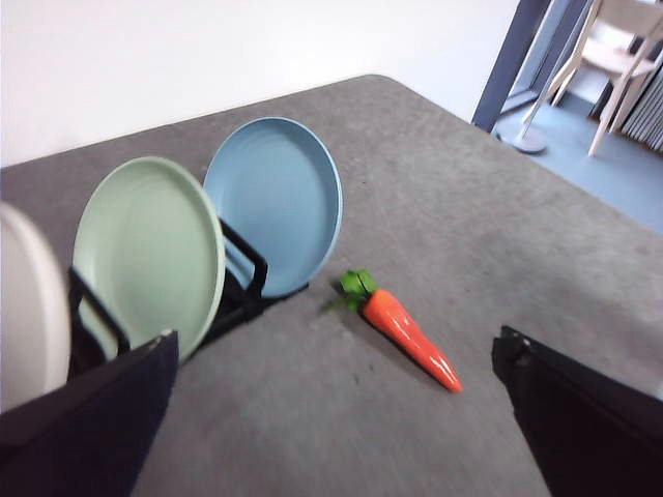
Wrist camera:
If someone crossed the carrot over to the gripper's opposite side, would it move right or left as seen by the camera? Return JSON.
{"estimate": "left"}
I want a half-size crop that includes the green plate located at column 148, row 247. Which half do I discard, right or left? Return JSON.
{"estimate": "right"}
